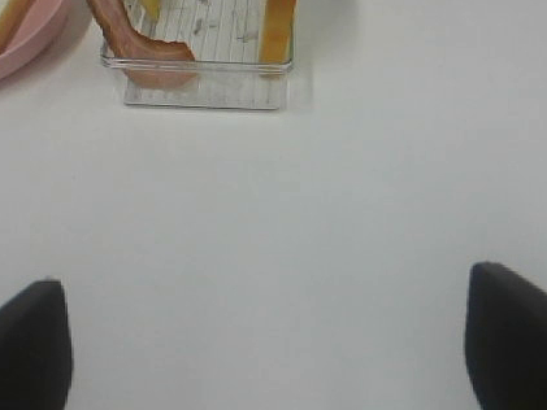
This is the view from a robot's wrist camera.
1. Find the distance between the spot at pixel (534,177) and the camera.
44.0 cm.
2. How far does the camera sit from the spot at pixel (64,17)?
Maybe 50.5 cm.
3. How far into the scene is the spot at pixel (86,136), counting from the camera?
The depth is 45.3 cm.
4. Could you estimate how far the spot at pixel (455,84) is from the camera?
48.8 cm, roughly.
